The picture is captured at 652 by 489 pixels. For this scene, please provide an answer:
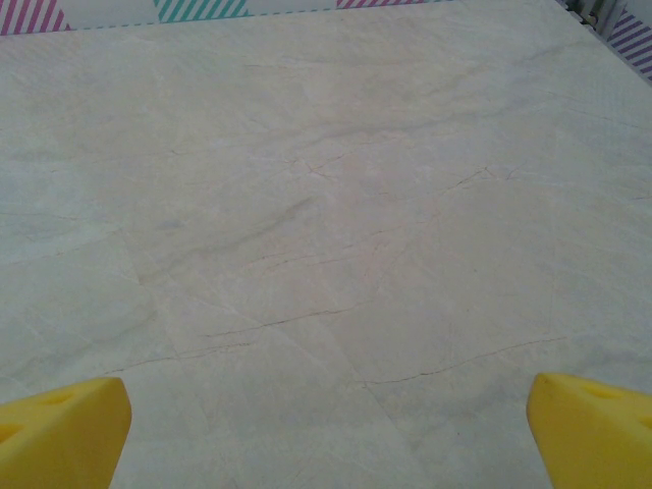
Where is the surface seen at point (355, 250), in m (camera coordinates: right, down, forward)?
(0.016, 0.002, 0.194)

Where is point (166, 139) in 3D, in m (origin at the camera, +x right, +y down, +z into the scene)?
(-0.099, -0.069, 0.256)

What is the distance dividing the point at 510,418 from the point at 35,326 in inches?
7.84

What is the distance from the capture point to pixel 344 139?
0.248m

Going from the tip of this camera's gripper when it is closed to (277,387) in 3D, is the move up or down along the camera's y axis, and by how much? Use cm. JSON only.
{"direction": "down", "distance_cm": 2.0}

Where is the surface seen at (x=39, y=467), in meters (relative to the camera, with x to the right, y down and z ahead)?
(-0.047, 0.037, 0.066)

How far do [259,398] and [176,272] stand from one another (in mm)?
75

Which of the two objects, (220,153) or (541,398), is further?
(220,153)

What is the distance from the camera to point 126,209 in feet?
0.713

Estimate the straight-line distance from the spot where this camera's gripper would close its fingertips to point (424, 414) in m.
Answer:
0.070

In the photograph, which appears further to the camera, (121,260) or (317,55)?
(317,55)

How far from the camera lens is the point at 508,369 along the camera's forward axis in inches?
6.11

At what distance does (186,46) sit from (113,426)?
13.02 inches

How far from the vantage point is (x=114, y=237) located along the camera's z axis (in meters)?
0.205

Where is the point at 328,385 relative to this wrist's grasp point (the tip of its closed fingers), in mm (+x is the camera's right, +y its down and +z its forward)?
(1, 19, 61)

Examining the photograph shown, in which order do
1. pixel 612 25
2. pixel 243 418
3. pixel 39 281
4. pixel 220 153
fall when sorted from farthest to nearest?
pixel 612 25, pixel 220 153, pixel 39 281, pixel 243 418

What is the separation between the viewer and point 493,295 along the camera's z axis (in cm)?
17.6

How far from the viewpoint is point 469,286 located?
17.9 centimetres

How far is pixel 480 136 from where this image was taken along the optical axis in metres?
0.246

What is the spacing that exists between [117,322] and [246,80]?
201 millimetres

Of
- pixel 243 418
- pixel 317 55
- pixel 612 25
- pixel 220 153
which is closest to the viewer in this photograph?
pixel 243 418

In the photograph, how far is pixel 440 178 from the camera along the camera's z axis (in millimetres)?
223

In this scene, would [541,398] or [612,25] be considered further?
[612,25]

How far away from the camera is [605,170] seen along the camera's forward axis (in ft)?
0.731

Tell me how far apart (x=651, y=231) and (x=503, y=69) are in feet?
0.528

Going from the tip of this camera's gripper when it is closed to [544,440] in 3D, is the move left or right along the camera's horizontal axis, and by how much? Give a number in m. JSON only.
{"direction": "right", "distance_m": 0.048}

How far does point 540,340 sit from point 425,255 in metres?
0.060
